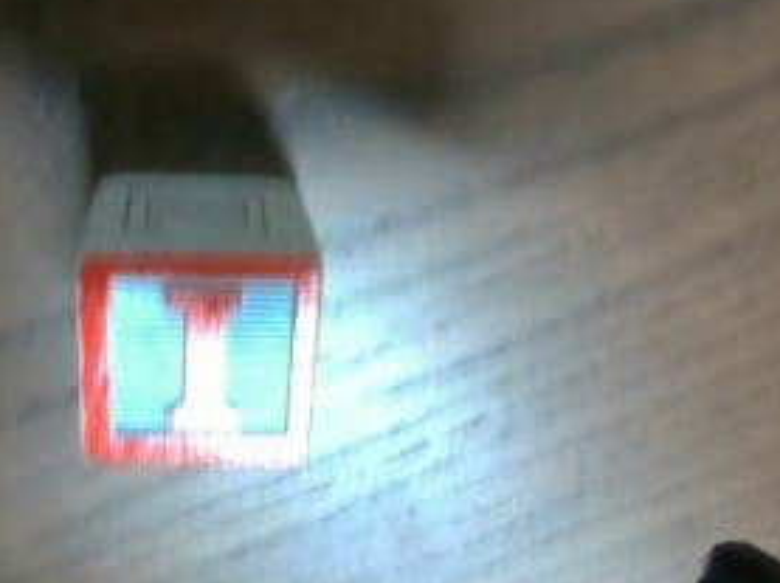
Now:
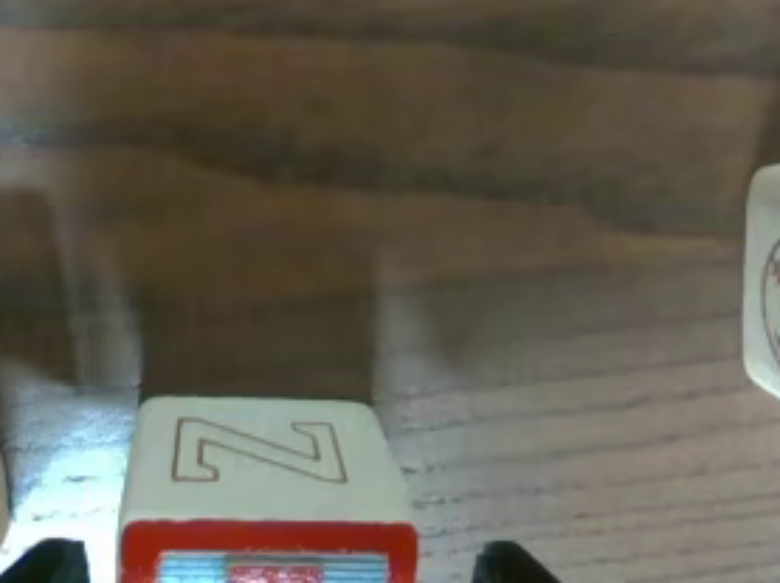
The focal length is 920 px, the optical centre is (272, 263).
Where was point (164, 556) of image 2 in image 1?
moved
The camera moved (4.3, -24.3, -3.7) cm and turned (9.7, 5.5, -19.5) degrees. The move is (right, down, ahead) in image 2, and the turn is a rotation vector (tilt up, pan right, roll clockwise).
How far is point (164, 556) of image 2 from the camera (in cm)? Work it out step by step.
In image 1: it moved, so can't triangulate
Depth by eye ≈ 8.8 cm
